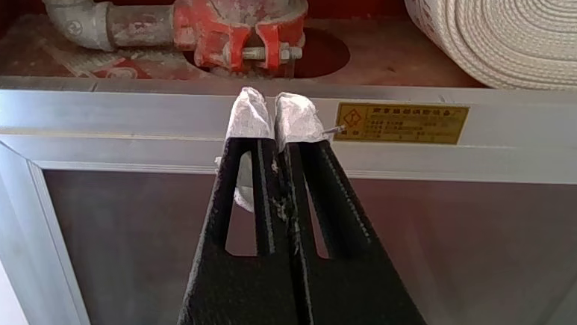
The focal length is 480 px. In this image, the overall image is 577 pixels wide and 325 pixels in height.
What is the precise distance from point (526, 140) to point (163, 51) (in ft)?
0.972

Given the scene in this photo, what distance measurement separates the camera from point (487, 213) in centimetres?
42.9

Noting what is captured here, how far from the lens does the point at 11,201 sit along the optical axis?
0.400 meters

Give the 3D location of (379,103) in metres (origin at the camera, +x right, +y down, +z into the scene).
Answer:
(0.064, -0.042, 0.351)

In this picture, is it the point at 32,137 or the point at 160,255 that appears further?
the point at 160,255

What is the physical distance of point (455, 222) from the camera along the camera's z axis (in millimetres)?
435

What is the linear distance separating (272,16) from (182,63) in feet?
0.297

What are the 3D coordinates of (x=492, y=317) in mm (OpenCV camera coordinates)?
(208, 159, 537)

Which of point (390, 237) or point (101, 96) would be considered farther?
point (390, 237)

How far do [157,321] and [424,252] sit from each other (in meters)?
0.289

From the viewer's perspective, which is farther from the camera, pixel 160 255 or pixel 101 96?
pixel 160 255

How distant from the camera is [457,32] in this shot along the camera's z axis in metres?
0.358

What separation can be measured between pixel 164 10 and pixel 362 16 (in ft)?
0.666

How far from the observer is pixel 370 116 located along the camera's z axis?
35.7cm

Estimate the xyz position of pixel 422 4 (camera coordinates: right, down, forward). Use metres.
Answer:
(0.102, -0.122, 0.377)

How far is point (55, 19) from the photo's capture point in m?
0.371

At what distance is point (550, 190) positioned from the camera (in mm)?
414

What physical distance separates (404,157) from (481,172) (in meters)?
0.065

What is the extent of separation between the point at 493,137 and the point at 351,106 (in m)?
0.111

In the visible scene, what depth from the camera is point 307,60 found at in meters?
0.416

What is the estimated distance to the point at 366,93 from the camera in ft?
1.163
